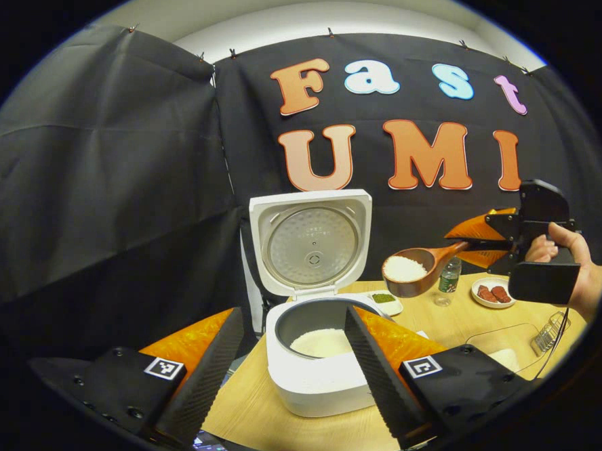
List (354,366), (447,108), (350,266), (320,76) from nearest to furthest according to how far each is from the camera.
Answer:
1. (354,366)
2. (350,266)
3. (447,108)
4. (320,76)

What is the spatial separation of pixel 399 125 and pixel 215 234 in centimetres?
92.2

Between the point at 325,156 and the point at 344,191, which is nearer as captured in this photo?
the point at 344,191

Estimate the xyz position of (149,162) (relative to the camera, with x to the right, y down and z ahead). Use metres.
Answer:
(-0.490, -0.231, 0.551)

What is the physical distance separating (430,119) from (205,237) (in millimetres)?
1072

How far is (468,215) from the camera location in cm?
70.4

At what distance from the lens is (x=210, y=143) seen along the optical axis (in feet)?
2.826

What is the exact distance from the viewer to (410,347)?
8.3 cm

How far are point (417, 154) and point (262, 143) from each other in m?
0.685

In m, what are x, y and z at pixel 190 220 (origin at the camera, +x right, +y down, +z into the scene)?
(-0.416, -0.021, 0.745)

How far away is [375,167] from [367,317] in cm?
78.3

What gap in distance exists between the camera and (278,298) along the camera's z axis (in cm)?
116.1

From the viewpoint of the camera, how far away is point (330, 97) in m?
0.768

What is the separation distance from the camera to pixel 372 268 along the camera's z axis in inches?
35.30

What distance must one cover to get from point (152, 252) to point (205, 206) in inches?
13.14

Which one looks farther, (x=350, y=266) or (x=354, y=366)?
(x=350, y=266)

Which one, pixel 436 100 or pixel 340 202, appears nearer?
pixel 340 202

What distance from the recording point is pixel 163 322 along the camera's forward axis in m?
0.559

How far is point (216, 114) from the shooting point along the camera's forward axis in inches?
35.39

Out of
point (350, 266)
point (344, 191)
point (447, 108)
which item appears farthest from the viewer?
point (447, 108)

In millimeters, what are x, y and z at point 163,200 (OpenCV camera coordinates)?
(-458, -96, 616)

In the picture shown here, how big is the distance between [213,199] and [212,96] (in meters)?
0.638

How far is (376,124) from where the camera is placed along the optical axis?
2.431ft
